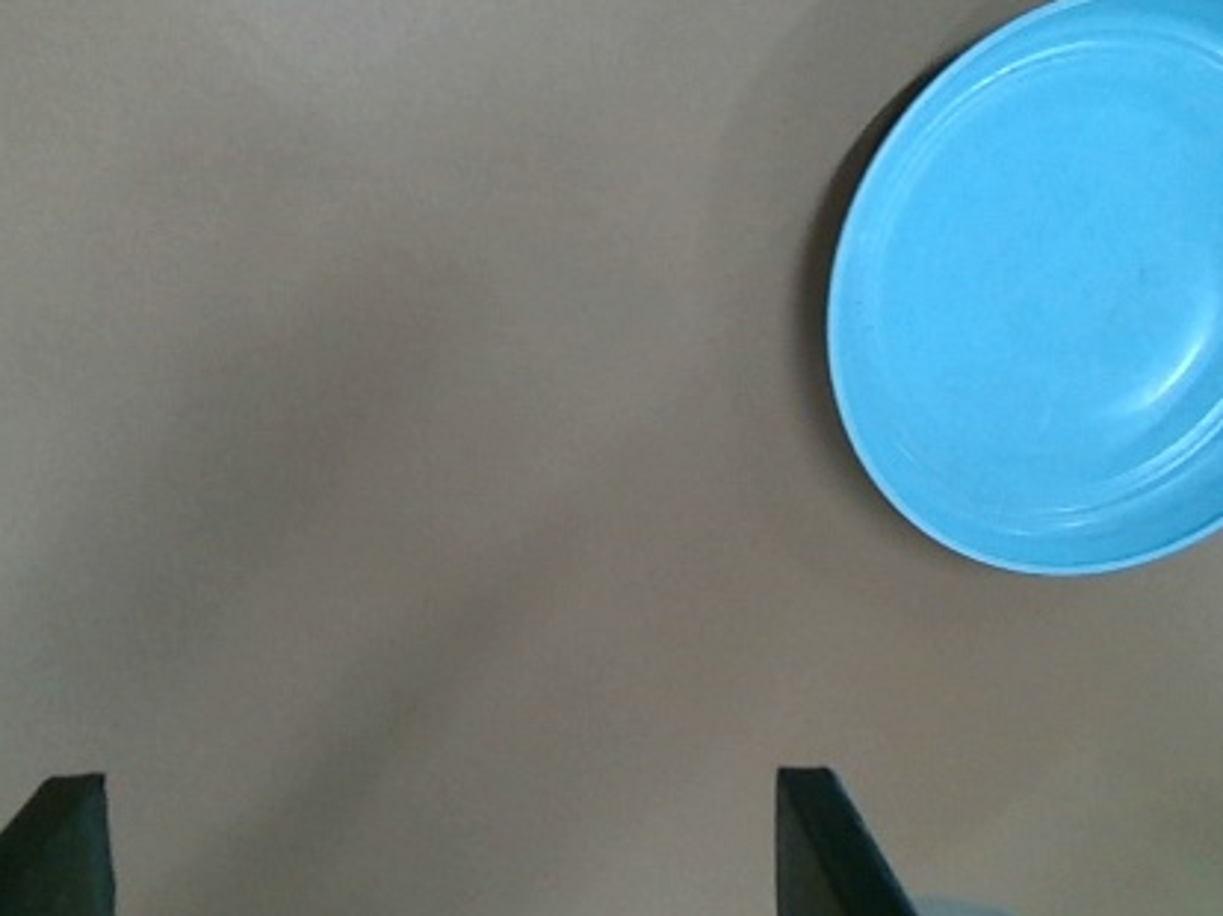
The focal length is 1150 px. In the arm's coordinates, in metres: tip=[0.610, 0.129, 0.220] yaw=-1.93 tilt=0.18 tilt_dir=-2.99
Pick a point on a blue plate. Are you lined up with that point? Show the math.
Blue plate: pixel (1112, 270)
Going straight down, the gripper lands at: (417, 378)
Offset right in the picture: about 0.239 m
Offset up in the picture: about 0.029 m
Picture right, in the arm's axes = (cos(yaw), sin(yaw)) = (cos(-1.93), sin(-1.93)) = (-0.352, -0.936)
Picture up, in the arm's axes = (-sin(yaw), cos(yaw)) = (0.936, -0.352)
Move = offset right * picture right + offset up * picture up = 0.239 * (-0.352, -0.936) + 0.029 * (0.936, -0.352) = (-0.057, -0.234) m
New position = tip + move = (0.610, 0.129) + (-0.057, -0.234) = (0.553, -0.105) m
Length of the move = sqrt((-0.057)^2 + (-0.234)^2) = 0.241 m
Lined up (within 0.02 m)? 0.241 >= 0.02, so no
